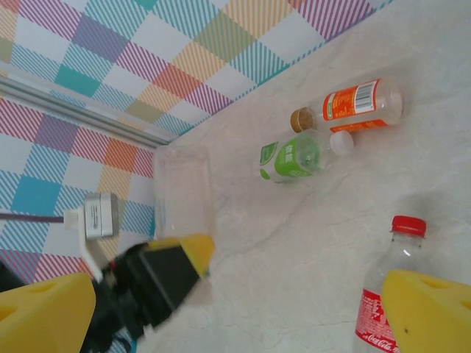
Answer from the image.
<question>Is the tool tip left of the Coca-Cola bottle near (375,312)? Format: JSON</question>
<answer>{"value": true}</answer>
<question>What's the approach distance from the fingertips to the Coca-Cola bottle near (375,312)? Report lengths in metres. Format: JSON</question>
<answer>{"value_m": 0.117}</answer>
